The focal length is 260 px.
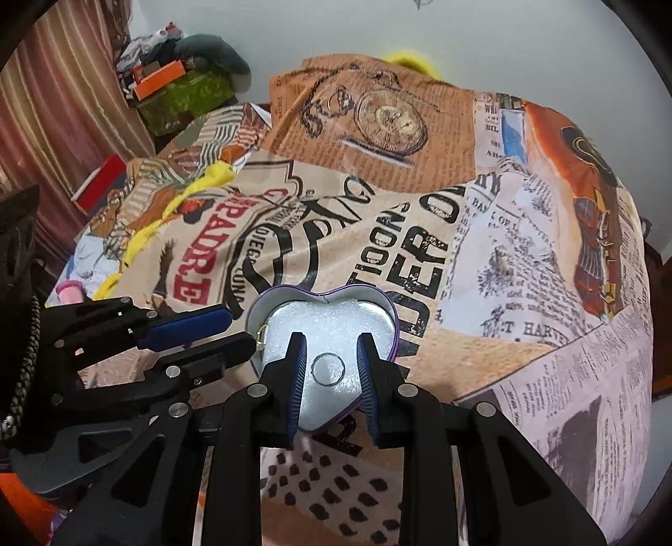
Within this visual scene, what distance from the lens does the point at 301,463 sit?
134mm

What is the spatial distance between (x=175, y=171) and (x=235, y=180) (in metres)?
0.503

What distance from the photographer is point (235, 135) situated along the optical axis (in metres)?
0.721

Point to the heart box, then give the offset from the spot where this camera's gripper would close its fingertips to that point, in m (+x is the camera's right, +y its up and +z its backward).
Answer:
(389, 311), offset (0.038, 0.015, -0.030)

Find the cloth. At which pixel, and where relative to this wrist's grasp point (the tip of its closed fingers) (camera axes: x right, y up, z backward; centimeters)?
(525, 261), offset (18.0, 5.2, -5.8)

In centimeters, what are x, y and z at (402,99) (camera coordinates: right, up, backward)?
(13.6, 32.2, -37.5)

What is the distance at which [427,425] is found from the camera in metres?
0.060

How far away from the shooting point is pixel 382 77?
14.41 inches

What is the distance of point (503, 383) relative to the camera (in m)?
0.122

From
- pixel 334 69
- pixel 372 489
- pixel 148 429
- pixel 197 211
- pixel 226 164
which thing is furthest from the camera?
pixel 226 164

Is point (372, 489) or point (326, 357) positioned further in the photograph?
point (326, 357)

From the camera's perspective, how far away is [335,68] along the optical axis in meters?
0.348

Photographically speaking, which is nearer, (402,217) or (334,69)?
(402,217)

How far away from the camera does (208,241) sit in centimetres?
23.0

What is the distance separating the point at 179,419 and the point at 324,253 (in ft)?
0.559

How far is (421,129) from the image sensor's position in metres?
0.367

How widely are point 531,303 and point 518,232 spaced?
0.332 ft

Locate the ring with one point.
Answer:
(329, 370)

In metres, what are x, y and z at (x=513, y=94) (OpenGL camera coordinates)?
(0.814, 0.802, -0.697)

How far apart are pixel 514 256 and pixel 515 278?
3.1cm
